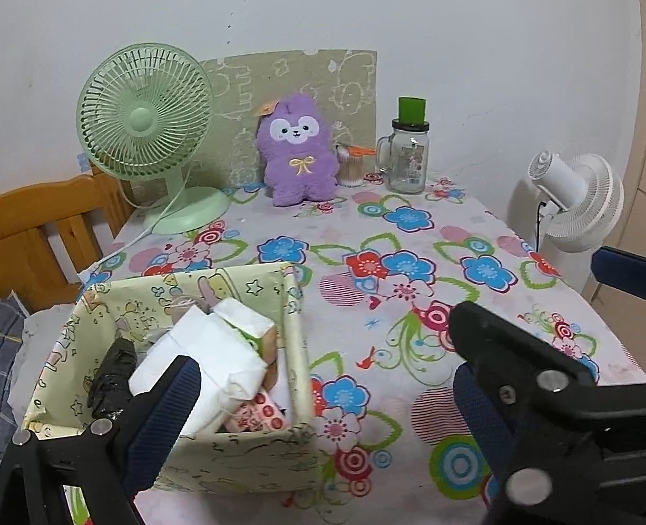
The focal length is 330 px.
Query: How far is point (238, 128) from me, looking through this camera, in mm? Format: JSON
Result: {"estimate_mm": 623}
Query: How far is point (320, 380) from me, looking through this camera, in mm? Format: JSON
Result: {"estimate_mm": 280}
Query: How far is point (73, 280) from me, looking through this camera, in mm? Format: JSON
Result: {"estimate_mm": 705}
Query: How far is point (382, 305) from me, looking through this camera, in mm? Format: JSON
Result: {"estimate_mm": 355}
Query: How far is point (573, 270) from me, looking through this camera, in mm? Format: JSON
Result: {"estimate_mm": 1101}
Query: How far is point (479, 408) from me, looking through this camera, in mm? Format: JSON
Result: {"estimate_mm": 76}
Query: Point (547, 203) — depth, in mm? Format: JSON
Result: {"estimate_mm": 685}
